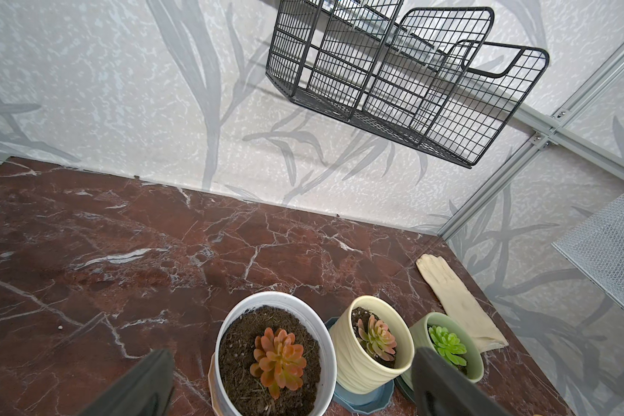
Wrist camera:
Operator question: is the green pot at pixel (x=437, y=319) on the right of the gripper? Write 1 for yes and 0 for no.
1
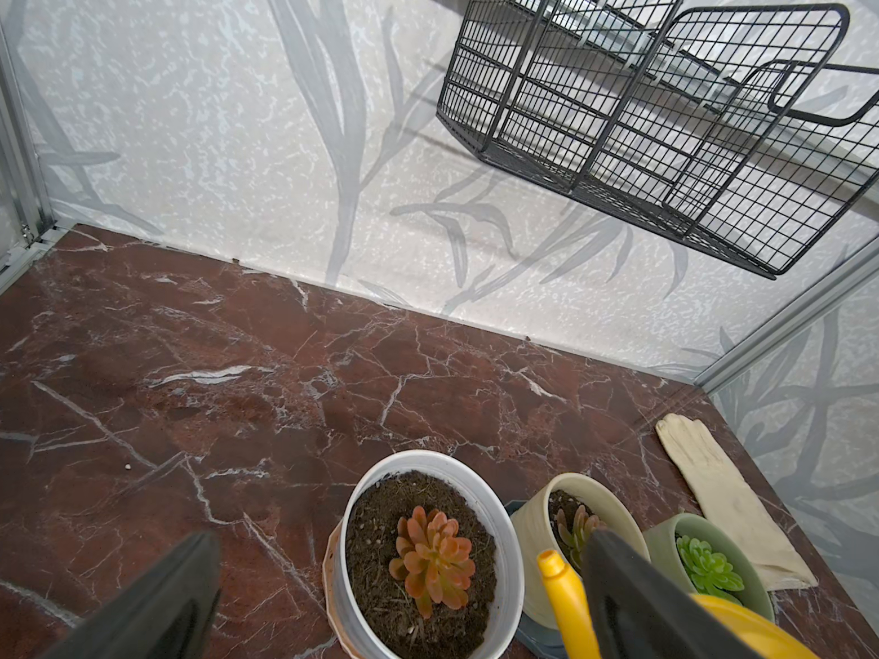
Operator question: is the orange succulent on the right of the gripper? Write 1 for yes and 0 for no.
1
